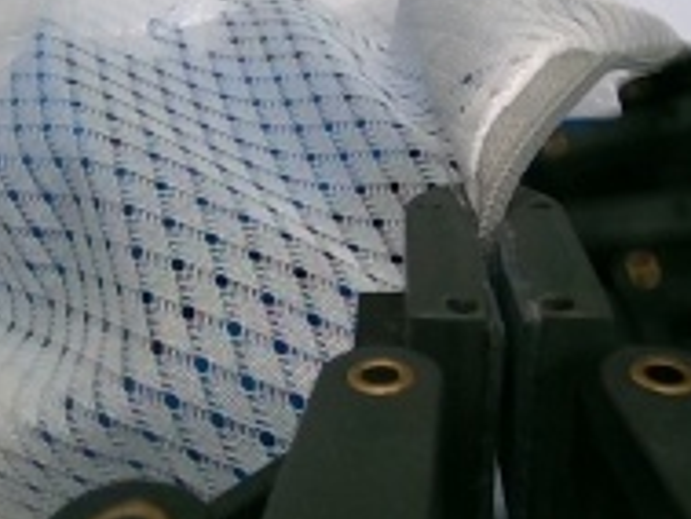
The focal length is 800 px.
1. What is the true 3D distance from pixel (641, 257) to pixel (667, 254)?
~4 mm.
2. Say which is nearer to the lens: pixel (641, 257) or pixel (550, 466).
Pixel (550, 466).
3. Depth to pixel (520, 74), please.
~118 mm.
4. Which sits in front relative to the camera, pixel (553, 487) or pixel (667, 254)?
Pixel (553, 487).
5. Let me check the distance from pixel (382, 184) to pixel (407, 473).
~81 mm.
6. Estimate the distance from the camera to pixel (407, 473).
~61 mm.
